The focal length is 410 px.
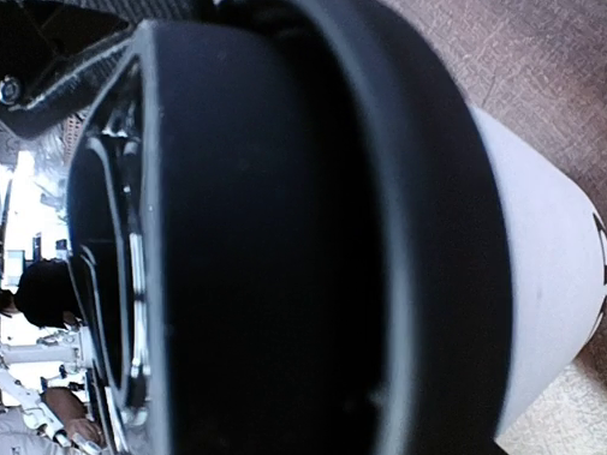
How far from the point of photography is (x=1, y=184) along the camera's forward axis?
348.1cm

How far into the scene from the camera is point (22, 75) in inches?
3.19

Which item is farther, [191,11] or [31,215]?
[31,215]

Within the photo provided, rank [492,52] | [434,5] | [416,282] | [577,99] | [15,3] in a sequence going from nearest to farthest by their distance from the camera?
[416,282] → [15,3] → [577,99] → [492,52] → [434,5]

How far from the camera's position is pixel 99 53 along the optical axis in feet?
0.234

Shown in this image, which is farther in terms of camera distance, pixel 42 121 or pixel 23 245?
pixel 23 245

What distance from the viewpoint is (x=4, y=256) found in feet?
9.749

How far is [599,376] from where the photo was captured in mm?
97

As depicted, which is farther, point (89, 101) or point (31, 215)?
point (31, 215)

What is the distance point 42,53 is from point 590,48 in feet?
0.522

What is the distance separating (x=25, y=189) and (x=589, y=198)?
4.370 meters

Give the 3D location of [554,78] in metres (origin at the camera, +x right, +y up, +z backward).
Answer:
(0.083, 0.049, -0.111)

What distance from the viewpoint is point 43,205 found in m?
3.364

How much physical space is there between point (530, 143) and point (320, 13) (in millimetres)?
107

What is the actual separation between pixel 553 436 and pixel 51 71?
0.185 m

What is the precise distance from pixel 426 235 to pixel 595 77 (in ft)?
0.364

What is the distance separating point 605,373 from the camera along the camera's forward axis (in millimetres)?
95

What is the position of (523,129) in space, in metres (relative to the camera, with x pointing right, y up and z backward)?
(0.075, 0.034, -0.123)

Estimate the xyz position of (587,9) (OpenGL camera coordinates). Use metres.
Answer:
(0.093, 0.072, -0.098)

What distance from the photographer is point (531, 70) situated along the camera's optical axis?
0.388 feet

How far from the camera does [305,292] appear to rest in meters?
0.040

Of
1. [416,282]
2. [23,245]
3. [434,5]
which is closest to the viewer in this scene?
[416,282]

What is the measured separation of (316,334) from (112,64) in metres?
0.066
